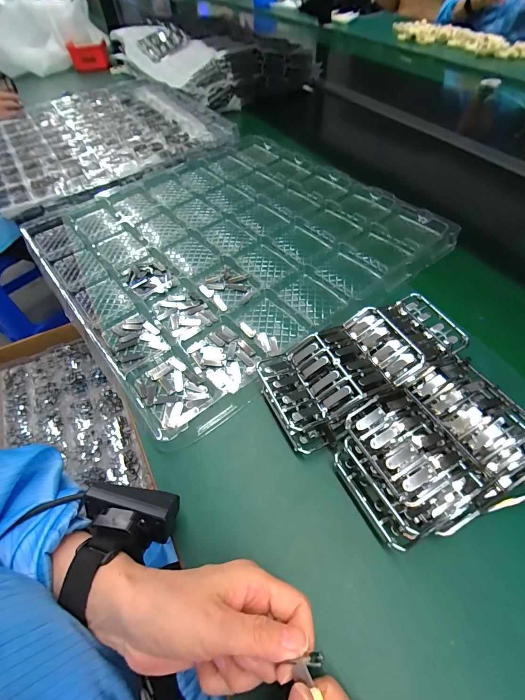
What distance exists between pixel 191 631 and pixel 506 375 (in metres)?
0.37

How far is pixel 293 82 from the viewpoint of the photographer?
2.881 ft

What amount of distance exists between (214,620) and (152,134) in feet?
2.77

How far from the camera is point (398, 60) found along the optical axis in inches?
50.35

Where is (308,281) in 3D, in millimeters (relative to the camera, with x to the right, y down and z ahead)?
(66, -97, 457)

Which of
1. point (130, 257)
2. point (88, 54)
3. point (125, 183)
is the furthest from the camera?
point (88, 54)

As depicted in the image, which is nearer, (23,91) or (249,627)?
(249,627)

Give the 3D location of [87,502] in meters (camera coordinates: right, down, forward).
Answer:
(-0.137, 0.119, 0.253)

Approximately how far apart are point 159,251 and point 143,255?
0.098ft

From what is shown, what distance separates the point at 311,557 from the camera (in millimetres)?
266

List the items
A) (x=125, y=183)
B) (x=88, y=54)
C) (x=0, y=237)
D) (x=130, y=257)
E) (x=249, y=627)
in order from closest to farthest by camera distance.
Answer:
(x=249, y=627) → (x=130, y=257) → (x=125, y=183) → (x=0, y=237) → (x=88, y=54)

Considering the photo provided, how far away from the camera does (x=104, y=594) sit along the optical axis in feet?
0.66

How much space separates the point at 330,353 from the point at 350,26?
6.041 feet

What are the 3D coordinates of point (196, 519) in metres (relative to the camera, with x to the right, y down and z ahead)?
(-0.059, 0.152, 0.289)

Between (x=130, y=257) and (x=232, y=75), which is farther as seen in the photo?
(x=232, y=75)

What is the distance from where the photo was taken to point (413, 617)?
0.784ft

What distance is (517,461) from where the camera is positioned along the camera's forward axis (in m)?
0.28

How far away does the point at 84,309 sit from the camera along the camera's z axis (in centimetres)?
44.8

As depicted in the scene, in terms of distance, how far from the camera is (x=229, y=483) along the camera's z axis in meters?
0.30

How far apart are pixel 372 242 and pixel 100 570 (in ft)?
1.68

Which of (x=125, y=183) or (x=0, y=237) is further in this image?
(x=0, y=237)

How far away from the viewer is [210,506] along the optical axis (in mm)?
293

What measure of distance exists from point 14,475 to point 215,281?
0.31 meters
